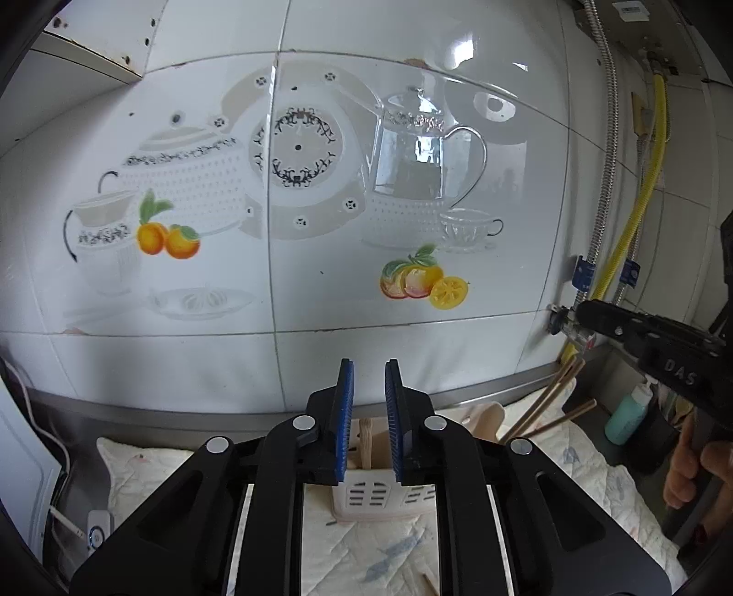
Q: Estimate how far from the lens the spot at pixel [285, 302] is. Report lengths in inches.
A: 9.7 in or so.
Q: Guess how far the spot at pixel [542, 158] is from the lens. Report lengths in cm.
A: About 24.8 cm.
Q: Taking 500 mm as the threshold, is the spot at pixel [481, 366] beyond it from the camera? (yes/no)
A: no
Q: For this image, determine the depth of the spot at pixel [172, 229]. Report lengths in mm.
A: It's roughly 190 mm from the lens.
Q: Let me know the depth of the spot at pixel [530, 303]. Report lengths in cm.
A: About 32.9 cm.
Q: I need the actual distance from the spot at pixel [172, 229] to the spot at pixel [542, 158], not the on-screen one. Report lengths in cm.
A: They're about 37.8 cm apart.
